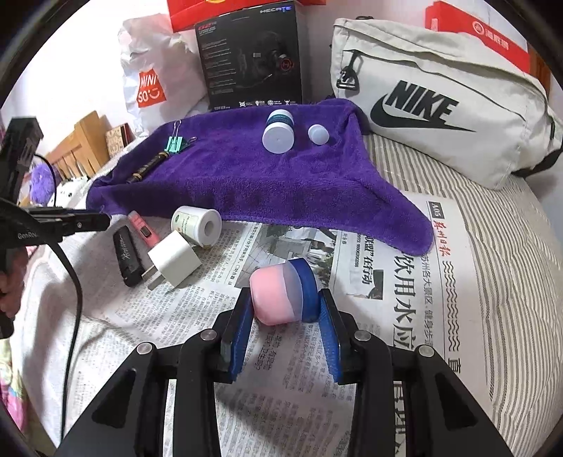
Give the depth of point (x=168, y=159) relative to the camera. (in centimetres) Round it. Format: JSON
Answer:
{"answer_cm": 28}
How far is point (x=175, y=76) from me, looking through this camera, in centimetres? Round it. Format: JSON
Answer:
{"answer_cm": 30}
For this image, determine the depth of point (x=190, y=322). (in centimetres) Round it. Format: JSON
Answer:
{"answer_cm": 12}
depth from camera for point (x=226, y=133)
(in centimetres) Round it. Format: JSON
Answer:
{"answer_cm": 31}
Guess how far point (x=227, y=91) is from the lens. (in centimetres) Round it. Format: JSON
Answer:
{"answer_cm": 37}
